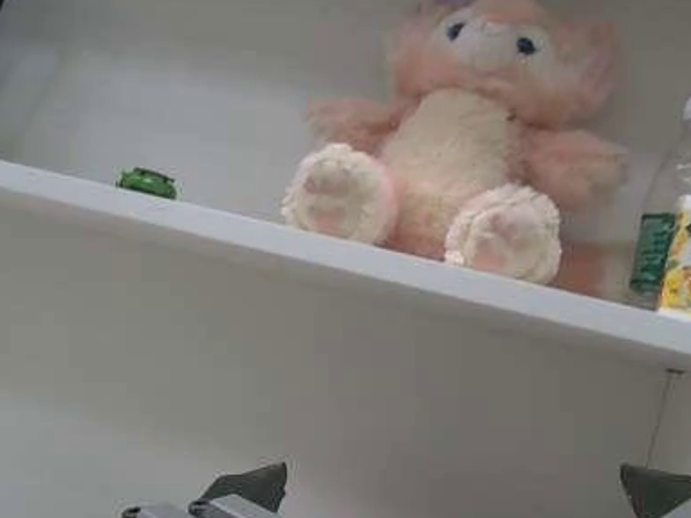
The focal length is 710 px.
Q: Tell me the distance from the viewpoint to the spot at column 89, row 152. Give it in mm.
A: Around 770 mm.
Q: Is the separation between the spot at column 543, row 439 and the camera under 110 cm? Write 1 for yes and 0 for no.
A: 1
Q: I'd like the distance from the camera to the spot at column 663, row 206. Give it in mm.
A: Roughly 490 mm.
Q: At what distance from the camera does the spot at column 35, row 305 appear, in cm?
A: 76.0 cm from the camera.
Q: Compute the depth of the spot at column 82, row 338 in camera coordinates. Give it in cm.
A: Its depth is about 74.0 cm.
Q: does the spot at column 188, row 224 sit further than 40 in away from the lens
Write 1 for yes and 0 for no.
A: 0
